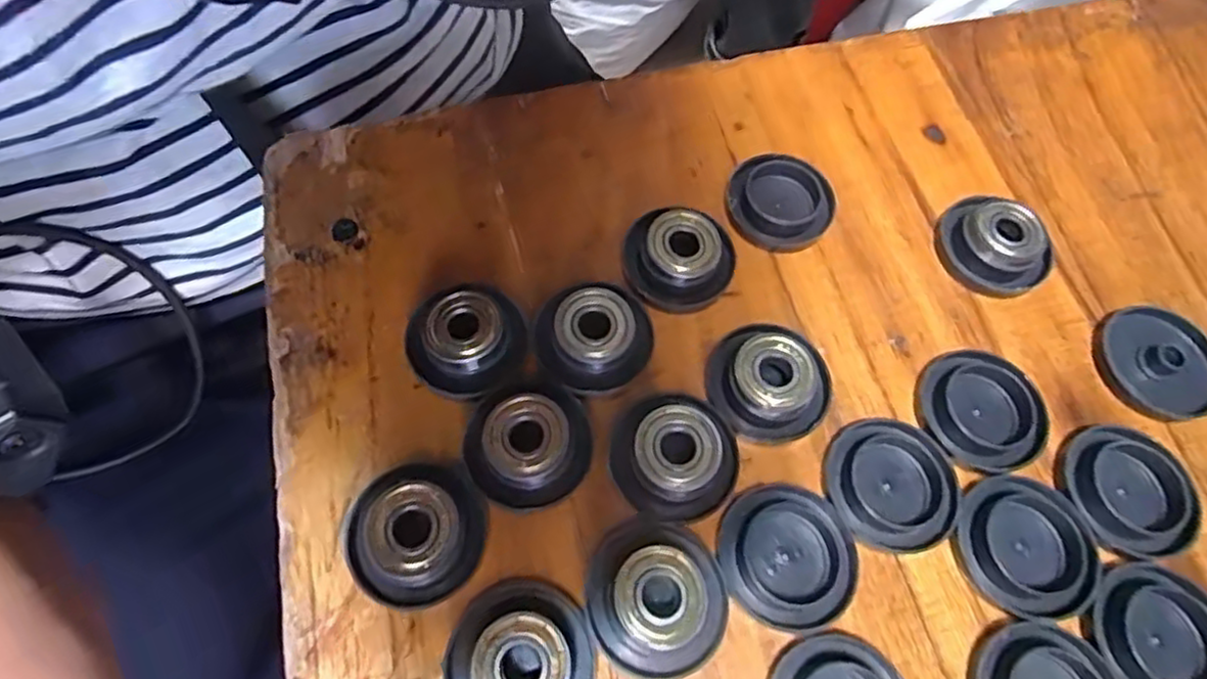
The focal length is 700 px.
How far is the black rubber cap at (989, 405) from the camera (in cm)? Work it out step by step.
Edges: (916, 412), (1046, 412)
Actual span ≈ 3.5 cm
Span in the image = 1046 - 916 = 130 px
Depth = focal length * actual span / span in the image = 700 * 3.5 / 130 = 18.8 cm
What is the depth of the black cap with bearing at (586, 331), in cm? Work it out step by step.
Edges: (533, 340), (654, 340)
Actual span ≈ 3.2 cm
Span in the image = 654 - 533 = 121 px
Depth = focal length * actual span / span in the image = 700 * 3.2 / 121 = 18.5 cm
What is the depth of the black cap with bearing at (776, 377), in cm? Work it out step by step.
Edges: (705, 385), (831, 386)
Actual span ≈ 3.4 cm
Span in the image = sqrt((831 - 705)^2 + (386 - 385)^2) = 126 px
Depth = focal length * actual span / span in the image = 700 * 3.4 / 126 = 18.9 cm
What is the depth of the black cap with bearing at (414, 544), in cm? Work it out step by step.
Edges: (414, 462), (414, 609)
Actual span ≈ 3.4 cm
Span in the image = 609 - 462 = 147 px
Depth = focal length * actual span / span in the image = 700 * 3.4 / 147 = 16.2 cm
